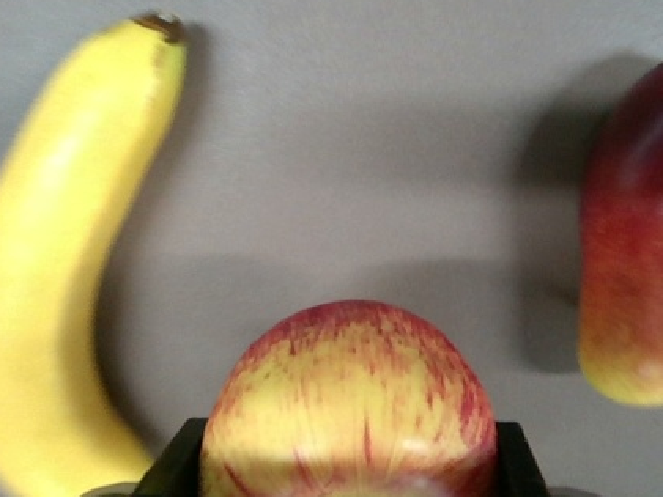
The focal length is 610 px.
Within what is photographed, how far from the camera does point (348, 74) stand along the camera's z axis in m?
0.217

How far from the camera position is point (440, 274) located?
0.232 meters

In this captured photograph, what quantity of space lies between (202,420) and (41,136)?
0.331 feet

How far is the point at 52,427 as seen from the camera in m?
0.217

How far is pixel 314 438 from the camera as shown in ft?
0.403

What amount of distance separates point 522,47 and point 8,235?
0.593 ft

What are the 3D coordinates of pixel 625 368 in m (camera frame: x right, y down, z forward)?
(0.097, 0.040, 0.192)

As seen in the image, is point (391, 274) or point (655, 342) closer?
point (655, 342)

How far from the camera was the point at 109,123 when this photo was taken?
0.192m

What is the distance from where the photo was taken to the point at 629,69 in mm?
210

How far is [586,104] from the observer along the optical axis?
0.214m

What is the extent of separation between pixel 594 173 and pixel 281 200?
4.36 inches

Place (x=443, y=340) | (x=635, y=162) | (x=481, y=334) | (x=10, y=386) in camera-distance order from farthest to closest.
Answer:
(x=481, y=334) > (x=10, y=386) > (x=635, y=162) > (x=443, y=340)

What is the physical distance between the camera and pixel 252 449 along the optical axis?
125mm

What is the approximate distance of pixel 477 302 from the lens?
0.233 metres

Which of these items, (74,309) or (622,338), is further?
(74,309)

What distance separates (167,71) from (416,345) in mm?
119

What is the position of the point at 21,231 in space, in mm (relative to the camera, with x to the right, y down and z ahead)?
(-95, -5, 197)

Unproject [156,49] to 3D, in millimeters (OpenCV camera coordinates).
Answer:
(-53, -61, 191)

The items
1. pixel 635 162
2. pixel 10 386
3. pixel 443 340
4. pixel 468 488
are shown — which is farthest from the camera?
pixel 10 386

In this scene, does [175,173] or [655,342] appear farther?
[175,173]

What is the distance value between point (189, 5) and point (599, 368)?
0.189 meters

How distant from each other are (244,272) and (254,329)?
23mm
